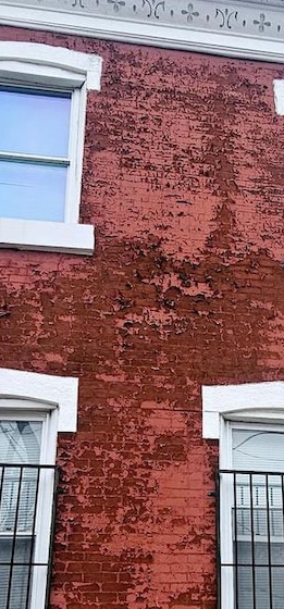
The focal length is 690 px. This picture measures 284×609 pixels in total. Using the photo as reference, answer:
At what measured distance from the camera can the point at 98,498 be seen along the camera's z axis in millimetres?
4940

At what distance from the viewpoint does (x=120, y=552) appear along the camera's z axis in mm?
4735

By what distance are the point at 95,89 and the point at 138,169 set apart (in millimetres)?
912

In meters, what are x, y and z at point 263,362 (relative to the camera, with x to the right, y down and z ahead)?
(1.00, 0.48, 5.64)

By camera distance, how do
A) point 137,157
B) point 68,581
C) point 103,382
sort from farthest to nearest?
point 137,157 → point 103,382 → point 68,581

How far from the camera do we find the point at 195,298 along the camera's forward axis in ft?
19.4

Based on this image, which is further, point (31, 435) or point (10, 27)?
point (10, 27)

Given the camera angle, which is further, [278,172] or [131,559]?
[278,172]

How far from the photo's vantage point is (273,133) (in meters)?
6.93

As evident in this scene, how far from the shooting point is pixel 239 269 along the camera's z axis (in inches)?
241

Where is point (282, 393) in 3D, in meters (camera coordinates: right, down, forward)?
(1.13, 0.71, 5.45)

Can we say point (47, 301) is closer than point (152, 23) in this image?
Yes

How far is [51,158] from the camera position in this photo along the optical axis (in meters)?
6.74

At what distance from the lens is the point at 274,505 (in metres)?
5.11

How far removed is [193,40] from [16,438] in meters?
4.25

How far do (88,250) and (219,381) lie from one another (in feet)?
5.06

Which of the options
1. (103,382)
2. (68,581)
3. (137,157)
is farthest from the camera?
(137,157)

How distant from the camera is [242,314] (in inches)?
231

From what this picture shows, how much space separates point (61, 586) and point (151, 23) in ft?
17.5

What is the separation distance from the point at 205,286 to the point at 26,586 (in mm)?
2845

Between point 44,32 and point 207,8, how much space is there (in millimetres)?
1566

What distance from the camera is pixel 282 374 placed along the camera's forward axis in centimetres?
559

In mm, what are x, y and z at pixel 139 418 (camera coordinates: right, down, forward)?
(-22, 880, 5293)
